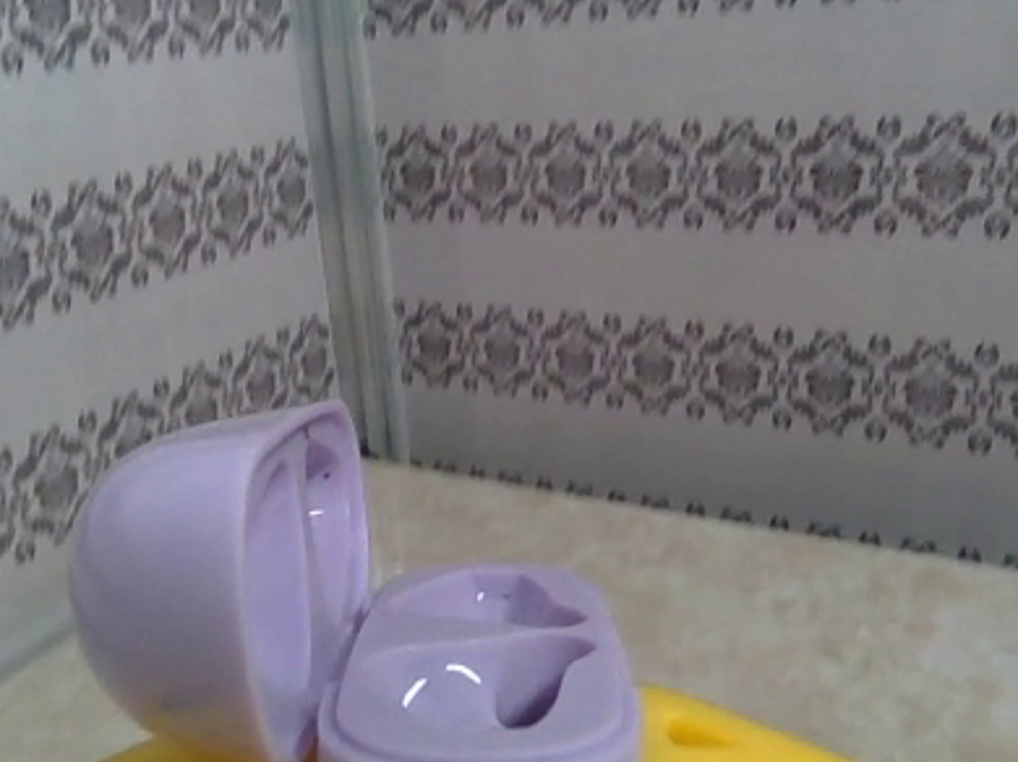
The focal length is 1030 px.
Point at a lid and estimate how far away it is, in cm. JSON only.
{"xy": [220, 551], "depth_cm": 6.4}
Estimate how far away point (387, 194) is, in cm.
78.1
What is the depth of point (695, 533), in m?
0.628
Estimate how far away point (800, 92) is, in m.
0.607
